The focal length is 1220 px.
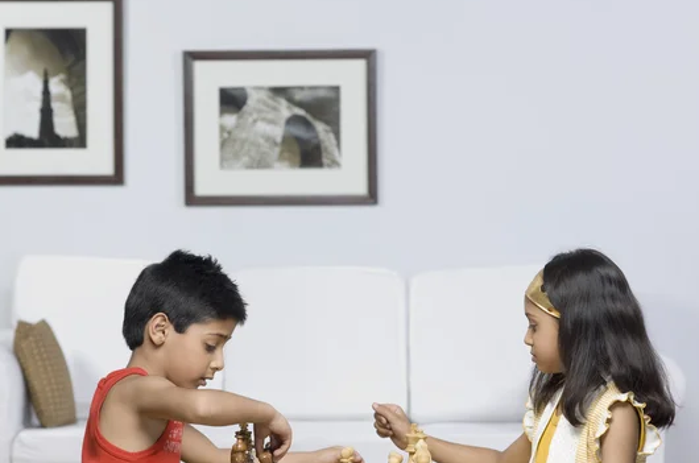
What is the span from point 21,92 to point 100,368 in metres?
1.17

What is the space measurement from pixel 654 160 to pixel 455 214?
81 cm

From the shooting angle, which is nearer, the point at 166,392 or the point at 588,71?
the point at 166,392

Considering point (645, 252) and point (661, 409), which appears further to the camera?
point (645, 252)

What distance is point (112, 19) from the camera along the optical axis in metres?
4.78

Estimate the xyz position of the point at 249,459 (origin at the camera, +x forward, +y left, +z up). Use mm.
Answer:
(2259, 185, -423)

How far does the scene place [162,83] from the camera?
4.82 metres

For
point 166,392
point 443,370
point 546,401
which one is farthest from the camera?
point 443,370

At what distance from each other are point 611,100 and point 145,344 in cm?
296

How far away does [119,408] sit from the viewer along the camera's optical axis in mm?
2202

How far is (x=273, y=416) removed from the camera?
2.19m

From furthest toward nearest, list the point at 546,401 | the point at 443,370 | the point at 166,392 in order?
the point at 443,370 > the point at 546,401 > the point at 166,392

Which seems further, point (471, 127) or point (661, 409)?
point (471, 127)

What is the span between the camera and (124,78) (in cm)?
482

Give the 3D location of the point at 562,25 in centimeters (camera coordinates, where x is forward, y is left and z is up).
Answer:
(478, -84, 81)

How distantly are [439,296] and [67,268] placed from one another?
4.61 feet

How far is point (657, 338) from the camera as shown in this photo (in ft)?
15.8

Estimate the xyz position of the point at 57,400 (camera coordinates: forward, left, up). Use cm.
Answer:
(412, 99, -57)

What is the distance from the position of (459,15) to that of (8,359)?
7.06 feet

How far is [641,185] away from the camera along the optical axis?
15.7 ft

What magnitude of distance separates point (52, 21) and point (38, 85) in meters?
0.26

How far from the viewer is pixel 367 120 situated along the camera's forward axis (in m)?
4.78

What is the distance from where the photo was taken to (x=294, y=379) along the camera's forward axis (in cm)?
444
